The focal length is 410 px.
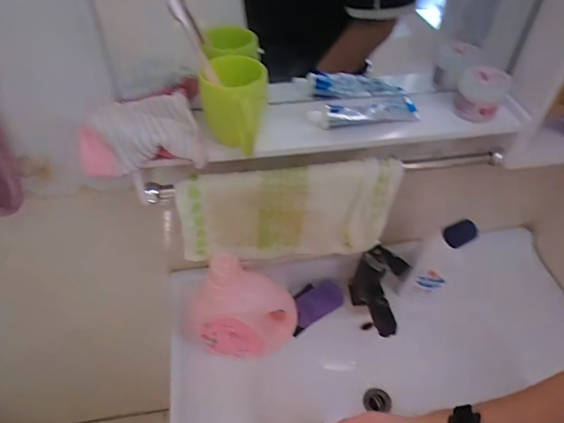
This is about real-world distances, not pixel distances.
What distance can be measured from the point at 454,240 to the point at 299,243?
27.4cm

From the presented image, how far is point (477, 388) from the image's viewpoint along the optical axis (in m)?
0.841

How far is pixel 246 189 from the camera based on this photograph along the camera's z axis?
602mm

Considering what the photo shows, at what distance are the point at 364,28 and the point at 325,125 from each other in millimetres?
625

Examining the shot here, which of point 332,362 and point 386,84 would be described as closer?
point 386,84

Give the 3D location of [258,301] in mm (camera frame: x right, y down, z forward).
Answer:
(-40, 150, 692)

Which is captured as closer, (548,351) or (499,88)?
(499,88)

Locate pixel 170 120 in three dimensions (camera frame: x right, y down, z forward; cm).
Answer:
(-14.1, -11.6, 52.4)

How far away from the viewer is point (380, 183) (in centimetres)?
65.7

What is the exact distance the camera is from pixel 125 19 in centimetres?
93.7

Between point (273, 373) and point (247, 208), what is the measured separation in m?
0.412

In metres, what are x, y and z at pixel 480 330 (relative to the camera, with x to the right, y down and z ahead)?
(0.399, 0.239, 0.834)

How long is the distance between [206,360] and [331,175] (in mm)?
445

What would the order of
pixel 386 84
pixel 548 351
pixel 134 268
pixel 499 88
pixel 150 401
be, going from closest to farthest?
pixel 499 88, pixel 386 84, pixel 548 351, pixel 134 268, pixel 150 401

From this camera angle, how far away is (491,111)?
1.936 ft

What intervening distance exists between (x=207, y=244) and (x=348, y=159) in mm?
257

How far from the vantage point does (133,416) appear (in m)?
1.245

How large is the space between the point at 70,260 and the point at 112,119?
1.665ft

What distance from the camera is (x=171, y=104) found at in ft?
1.761

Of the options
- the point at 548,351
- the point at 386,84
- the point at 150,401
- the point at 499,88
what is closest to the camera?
the point at 499,88

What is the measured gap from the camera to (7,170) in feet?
1.948

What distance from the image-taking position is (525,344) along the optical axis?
2.630 ft

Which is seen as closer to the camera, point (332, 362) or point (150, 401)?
point (332, 362)
